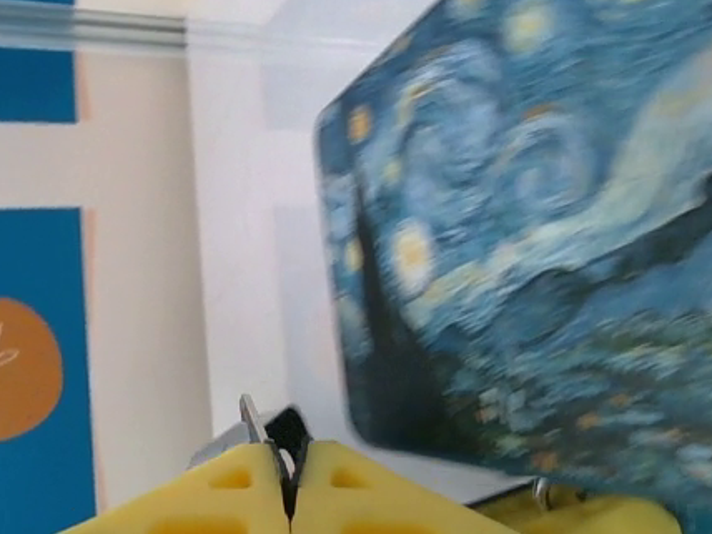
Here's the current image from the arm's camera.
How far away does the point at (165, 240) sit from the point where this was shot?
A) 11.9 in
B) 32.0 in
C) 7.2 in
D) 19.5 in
B) 32.0 in
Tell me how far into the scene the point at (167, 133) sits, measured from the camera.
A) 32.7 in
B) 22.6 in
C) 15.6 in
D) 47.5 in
A) 32.7 in
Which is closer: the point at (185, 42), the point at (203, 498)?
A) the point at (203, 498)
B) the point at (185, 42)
A) the point at (203, 498)
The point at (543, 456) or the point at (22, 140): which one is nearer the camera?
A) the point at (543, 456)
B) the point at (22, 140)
A) the point at (543, 456)
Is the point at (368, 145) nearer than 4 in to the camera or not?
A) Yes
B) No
B) No
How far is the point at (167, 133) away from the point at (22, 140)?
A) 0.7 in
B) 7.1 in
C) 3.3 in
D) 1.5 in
B) 7.1 in
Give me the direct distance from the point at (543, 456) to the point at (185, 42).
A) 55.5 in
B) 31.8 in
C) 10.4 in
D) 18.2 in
B) 31.8 in
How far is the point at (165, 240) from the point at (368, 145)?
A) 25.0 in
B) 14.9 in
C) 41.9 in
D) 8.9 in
A) 25.0 in
